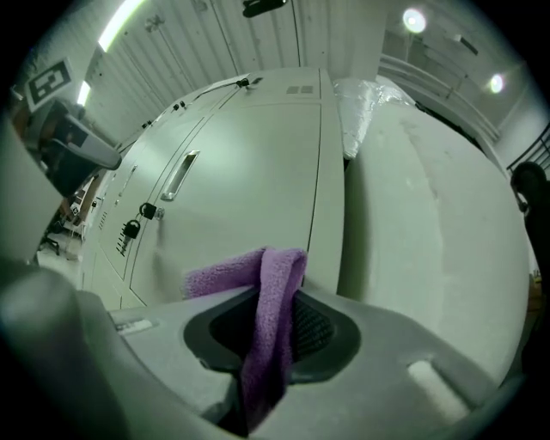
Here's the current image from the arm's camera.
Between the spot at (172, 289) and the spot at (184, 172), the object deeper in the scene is the spot at (184, 172).
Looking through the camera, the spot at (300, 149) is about 0.163 m away.
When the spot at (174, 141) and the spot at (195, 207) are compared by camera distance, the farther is the spot at (174, 141).
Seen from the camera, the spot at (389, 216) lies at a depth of 0.097 m.
